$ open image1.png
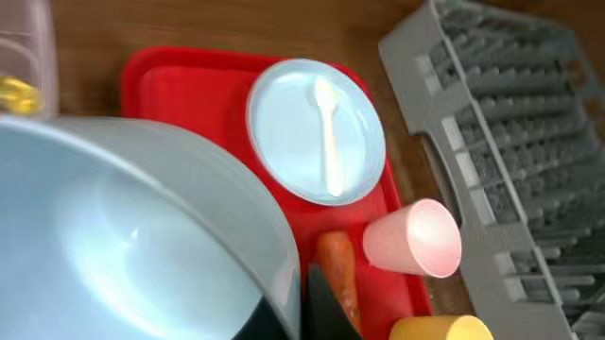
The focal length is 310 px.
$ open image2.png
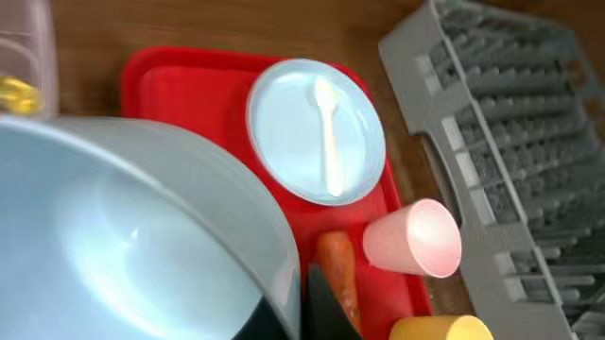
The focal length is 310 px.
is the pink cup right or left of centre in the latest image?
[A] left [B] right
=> [B] right
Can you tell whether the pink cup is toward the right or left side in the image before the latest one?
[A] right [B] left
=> [A] right
